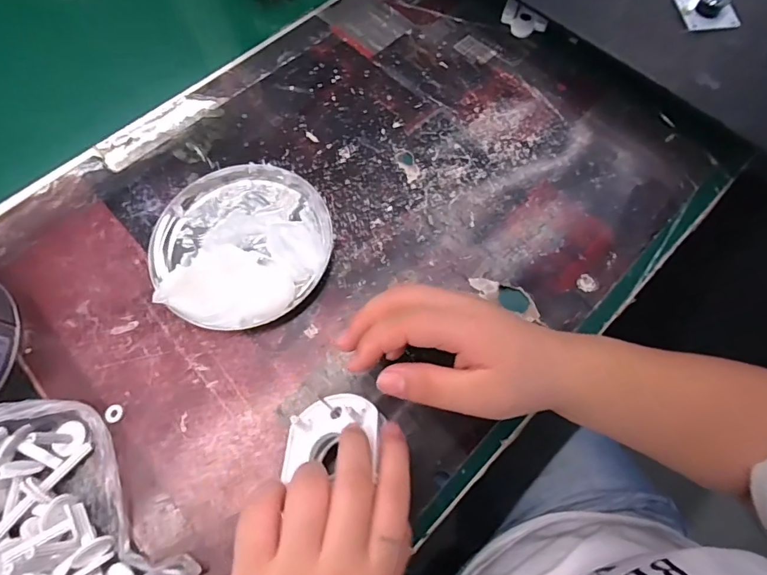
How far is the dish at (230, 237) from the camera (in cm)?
33.4
